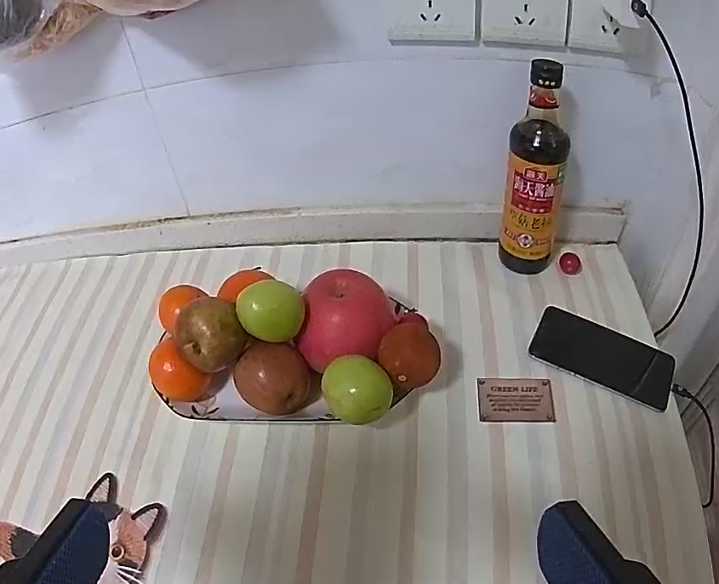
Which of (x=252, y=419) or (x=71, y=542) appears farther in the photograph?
(x=252, y=419)

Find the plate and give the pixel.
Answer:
(257, 414)

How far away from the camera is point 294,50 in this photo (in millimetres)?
487

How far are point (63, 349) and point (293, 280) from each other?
29.4 cm

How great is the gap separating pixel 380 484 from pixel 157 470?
20.9cm

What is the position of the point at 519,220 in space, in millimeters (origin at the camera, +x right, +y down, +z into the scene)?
(170, -79, 547)

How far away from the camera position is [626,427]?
44.7 cm

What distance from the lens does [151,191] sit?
620 millimetres

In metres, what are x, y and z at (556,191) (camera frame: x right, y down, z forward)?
(0.202, -0.106, 0.512)

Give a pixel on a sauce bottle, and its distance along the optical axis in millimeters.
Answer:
(533, 177), 502 millimeters

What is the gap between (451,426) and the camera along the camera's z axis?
46.5cm

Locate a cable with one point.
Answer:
(695, 160)

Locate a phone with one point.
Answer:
[602, 357]

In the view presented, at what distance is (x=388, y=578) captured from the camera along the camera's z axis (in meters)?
0.372

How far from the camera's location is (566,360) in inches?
19.54

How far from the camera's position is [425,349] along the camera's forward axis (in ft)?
1.443

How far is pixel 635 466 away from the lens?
1.373 feet

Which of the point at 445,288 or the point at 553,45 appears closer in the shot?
the point at 553,45

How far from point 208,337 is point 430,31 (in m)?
0.350

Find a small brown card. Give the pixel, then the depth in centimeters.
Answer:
[516, 399], 47.9 centimeters

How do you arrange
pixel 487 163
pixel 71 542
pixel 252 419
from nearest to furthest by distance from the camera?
pixel 71 542
pixel 252 419
pixel 487 163

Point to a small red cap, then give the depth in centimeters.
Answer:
(569, 263), 58.0 centimeters

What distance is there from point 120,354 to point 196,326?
179 mm
